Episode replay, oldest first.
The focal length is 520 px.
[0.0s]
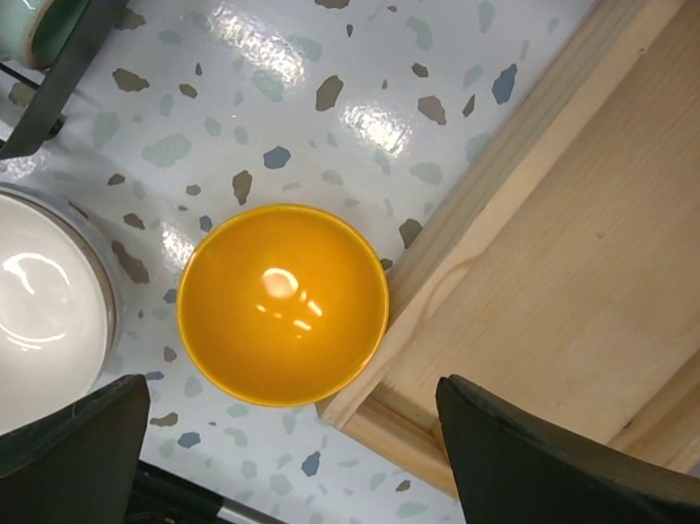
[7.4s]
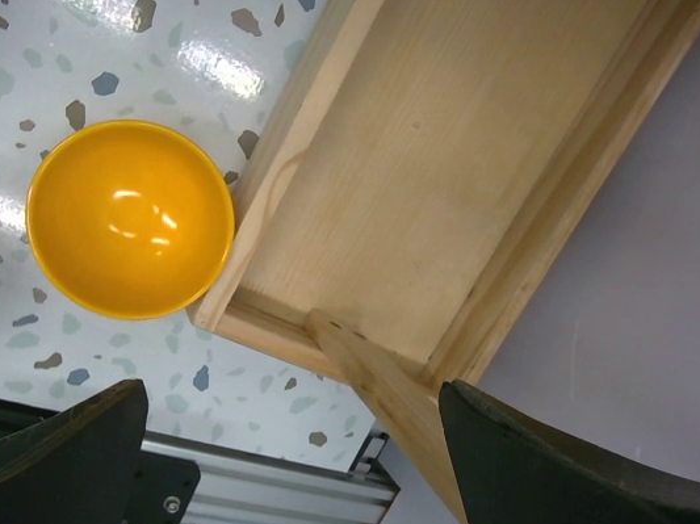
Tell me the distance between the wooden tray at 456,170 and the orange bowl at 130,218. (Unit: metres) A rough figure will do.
0.24
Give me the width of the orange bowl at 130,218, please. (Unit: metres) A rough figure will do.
0.11
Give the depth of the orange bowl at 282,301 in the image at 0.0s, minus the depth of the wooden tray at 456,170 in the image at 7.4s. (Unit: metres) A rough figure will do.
-0.09
